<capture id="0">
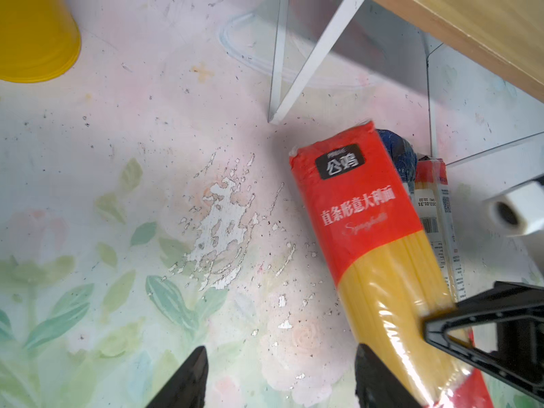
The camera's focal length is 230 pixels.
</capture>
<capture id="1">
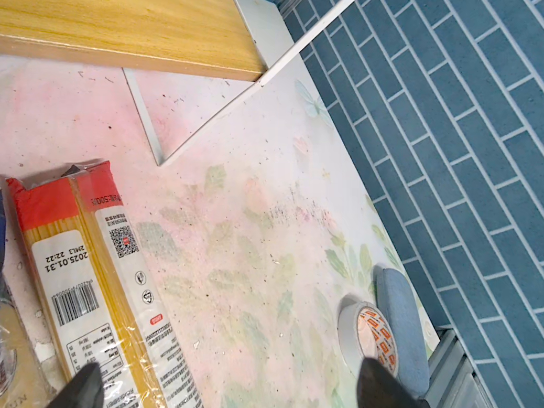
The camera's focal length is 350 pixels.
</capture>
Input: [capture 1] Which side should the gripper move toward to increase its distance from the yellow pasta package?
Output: Right
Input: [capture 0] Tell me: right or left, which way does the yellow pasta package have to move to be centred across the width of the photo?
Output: Left
